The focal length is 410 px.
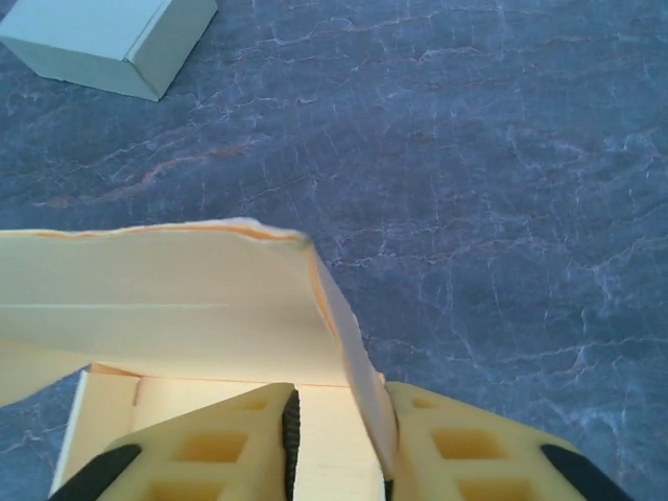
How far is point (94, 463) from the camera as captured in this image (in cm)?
5.9

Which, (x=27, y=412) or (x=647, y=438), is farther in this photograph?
(x=27, y=412)

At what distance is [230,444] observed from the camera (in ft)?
0.23

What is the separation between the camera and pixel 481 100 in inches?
10.49

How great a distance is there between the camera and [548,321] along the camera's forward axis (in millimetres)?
210

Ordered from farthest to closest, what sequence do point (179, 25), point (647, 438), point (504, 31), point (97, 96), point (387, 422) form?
point (97, 96), point (179, 25), point (504, 31), point (647, 438), point (387, 422)

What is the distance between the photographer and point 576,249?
0.22 meters

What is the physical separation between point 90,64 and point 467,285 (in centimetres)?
32.2

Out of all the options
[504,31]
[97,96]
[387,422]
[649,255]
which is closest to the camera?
[387,422]

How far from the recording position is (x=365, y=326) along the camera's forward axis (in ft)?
0.74

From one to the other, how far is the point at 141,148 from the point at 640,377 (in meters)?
0.35

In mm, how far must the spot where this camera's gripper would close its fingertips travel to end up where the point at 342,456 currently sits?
130

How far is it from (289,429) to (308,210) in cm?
18.9

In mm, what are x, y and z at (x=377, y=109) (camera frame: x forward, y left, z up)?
(280, -27, 95)

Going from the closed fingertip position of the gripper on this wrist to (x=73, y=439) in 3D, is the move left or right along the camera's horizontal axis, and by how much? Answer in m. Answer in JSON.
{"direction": "left", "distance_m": 0.125}

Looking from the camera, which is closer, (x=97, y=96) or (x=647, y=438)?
(x=647, y=438)

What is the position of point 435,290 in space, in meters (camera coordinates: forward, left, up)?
(0.228, -0.054, -0.024)

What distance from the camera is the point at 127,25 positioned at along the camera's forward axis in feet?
0.99

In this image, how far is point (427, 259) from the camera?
235mm

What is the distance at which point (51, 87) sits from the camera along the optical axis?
0.36 metres

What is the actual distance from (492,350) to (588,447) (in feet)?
0.19

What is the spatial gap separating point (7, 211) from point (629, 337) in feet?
1.39

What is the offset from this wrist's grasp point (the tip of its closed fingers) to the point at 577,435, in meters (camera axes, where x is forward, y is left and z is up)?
(0.097, -0.112, -0.054)

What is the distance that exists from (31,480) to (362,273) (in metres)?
0.23

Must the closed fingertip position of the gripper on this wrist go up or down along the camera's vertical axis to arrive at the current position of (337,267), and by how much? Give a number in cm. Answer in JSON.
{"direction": "up", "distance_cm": 2.3}

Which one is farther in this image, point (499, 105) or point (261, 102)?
point (261, 102)

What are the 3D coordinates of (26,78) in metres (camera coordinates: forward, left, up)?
(0.371, 0.286, 0.154)
